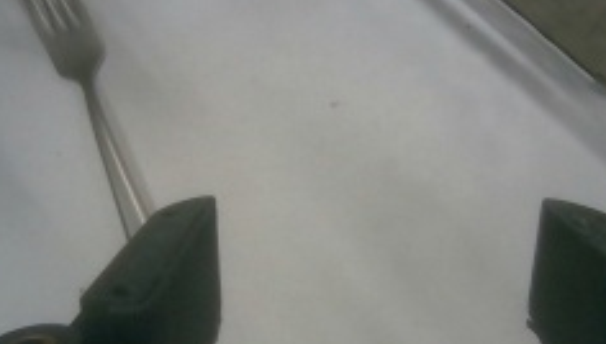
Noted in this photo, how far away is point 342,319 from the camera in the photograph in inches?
7.26

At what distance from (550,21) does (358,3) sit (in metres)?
0.076

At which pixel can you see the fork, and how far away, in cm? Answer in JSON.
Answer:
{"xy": [86, 57], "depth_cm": 24.4}

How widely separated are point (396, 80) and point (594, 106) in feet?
0.240

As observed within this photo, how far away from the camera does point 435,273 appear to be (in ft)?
0.610

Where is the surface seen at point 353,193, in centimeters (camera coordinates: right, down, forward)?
(1.8, 0.8, 20.2)

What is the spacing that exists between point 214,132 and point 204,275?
137 millimetres

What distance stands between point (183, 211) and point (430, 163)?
127 millimetres

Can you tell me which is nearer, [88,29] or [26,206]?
[26,206]

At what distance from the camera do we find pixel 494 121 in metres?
0.205

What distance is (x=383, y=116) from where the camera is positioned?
0.213m

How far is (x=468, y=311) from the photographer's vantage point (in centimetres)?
17.9

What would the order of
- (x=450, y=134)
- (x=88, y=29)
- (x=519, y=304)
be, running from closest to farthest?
(x=519, y=304), (x=450, y=134), (x=88, y=29)

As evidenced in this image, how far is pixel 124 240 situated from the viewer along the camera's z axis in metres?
0.208

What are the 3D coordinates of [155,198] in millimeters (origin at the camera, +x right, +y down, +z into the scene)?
(-55, 10, 212)

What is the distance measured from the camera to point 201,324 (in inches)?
3.44

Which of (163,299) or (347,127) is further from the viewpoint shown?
(347,127)

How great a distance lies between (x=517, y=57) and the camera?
21.4 cm
